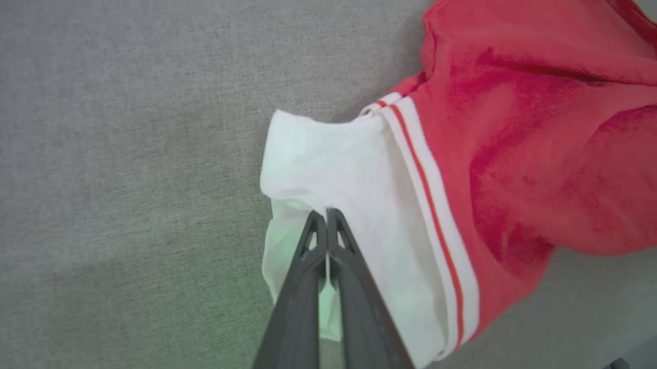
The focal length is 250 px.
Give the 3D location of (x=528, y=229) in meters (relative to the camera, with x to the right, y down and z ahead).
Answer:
(0.111, 0.029, 0.137)

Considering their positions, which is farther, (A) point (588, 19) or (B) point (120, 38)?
(A) point (588, 19)

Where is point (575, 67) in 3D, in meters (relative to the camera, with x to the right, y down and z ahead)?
(0.176, -0.078, 0.170)

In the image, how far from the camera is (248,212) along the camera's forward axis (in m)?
0.134

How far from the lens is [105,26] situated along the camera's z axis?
14.7 cm

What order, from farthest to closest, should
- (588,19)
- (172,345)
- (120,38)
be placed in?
(588,19) → (120,38) → (172,345)

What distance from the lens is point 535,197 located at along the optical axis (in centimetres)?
14.4

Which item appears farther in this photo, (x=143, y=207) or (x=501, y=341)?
(x=501, y=341)

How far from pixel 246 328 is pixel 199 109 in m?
0.120

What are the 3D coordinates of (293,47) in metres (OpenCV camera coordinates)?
(-0.021, -0.081, 0.157)

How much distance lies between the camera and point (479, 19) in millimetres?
168

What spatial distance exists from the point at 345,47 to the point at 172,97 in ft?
0.354

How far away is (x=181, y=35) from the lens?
0.149m

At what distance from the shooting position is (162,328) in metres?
0.121

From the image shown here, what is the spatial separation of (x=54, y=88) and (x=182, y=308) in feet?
0.470

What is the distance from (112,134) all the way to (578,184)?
0.273 metres

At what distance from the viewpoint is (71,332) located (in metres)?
0.114

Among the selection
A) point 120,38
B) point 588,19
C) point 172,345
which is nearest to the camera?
point 172,345

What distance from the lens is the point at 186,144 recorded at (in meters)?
0.136

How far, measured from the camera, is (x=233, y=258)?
0.427 feet

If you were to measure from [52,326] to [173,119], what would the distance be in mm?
119

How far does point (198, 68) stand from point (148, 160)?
6.0 cm
